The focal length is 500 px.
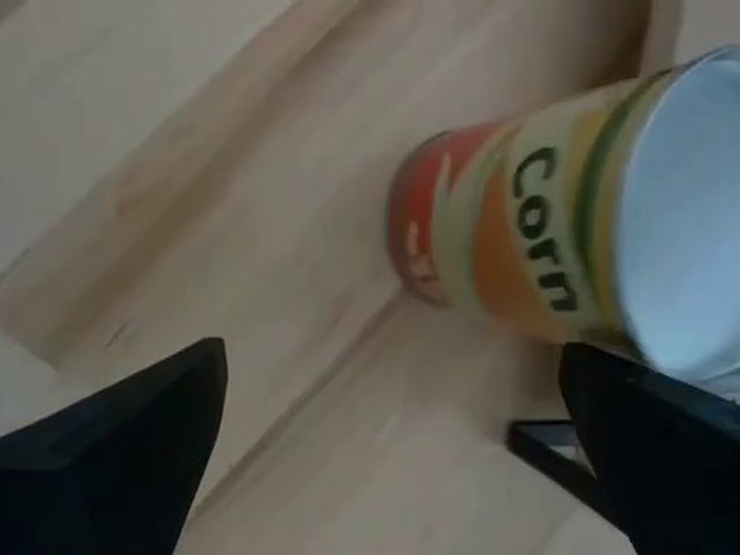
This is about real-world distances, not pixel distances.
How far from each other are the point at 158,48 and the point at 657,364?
148mm

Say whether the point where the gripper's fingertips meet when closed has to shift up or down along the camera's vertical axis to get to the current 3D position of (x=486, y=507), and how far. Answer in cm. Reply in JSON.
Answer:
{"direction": "down", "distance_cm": 7.6}

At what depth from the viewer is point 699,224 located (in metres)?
0.10

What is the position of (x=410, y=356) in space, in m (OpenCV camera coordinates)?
(0.015, 0.029, 0.183)

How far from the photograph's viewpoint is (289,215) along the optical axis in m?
0.16

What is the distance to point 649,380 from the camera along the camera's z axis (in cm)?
8.6

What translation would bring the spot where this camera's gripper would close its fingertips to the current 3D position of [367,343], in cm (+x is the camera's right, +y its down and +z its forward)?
(-0.9, 0.3, 6.6)

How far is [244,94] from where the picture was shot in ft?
0.49

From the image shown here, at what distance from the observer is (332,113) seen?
16.0 cm

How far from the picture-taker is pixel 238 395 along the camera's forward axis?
0.16 metres

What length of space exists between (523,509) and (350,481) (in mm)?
84

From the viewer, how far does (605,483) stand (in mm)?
93

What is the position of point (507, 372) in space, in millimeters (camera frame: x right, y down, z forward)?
(55, 38, 200)

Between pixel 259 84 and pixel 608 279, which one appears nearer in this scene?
pixel 608 279

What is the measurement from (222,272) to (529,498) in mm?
162

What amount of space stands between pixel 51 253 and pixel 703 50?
0.684 ft

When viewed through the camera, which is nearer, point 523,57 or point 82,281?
point 82,281

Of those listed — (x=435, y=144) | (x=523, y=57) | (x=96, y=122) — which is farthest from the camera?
(x=523, y=57)

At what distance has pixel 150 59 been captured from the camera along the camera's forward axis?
0.14m

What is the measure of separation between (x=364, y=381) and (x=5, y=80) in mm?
137

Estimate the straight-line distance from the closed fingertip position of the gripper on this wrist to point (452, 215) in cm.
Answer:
4.9

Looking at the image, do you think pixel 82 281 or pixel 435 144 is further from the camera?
pixel 435 144

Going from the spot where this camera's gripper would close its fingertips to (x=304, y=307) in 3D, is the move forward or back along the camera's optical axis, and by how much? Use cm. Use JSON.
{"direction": "forward", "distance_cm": 5.5}

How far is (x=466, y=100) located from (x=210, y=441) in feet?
0.46

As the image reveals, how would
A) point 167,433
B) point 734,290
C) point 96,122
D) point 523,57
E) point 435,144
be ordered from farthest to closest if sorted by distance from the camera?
point 523,57 → point 435,144 → point 96,122 → point 734,290 → point 167,433

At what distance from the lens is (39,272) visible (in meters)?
0.14

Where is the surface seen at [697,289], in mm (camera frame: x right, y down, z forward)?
(68, 2, 103)
